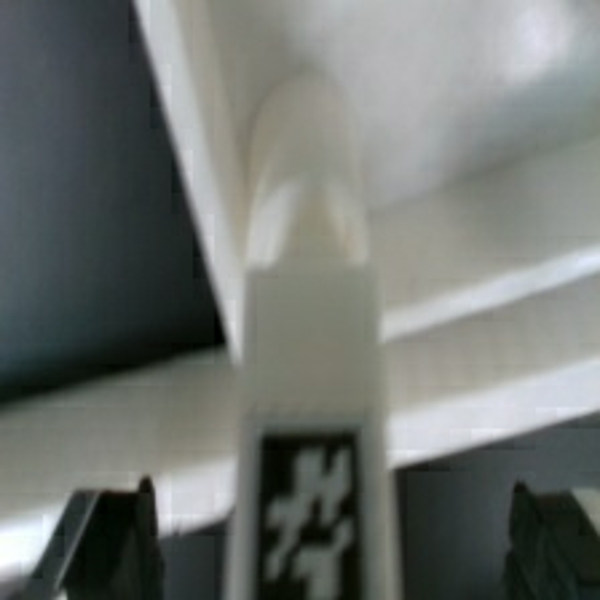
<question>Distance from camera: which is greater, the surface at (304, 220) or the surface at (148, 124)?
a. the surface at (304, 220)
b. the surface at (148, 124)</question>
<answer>b.</answer>
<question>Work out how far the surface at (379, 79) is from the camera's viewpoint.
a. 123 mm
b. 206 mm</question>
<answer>a.</answer>
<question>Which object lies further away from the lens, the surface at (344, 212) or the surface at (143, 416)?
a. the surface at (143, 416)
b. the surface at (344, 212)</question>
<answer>a.</answer>
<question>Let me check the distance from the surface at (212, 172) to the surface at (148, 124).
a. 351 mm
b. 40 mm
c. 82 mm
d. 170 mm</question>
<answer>b.</answer>
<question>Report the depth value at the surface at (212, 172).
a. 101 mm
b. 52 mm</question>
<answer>a.</answer>
